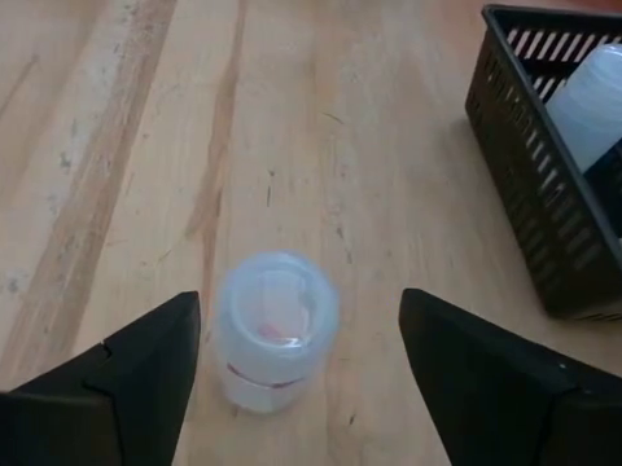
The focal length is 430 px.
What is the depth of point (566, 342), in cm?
17.3
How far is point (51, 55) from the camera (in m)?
0.248
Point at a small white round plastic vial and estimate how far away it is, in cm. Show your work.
Position in the image: (277, 317)
Edges: (214, 332), (334, 332)
Apparent size = 334 - 214 = 120 px
True size ~ 3.1 cm
Depth = focal length * true size / apparent size = 430 * 3.1 / 120 = 11.1 cm
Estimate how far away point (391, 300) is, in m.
0.177
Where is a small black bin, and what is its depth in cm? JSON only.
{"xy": [572, 211], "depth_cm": 15.1}
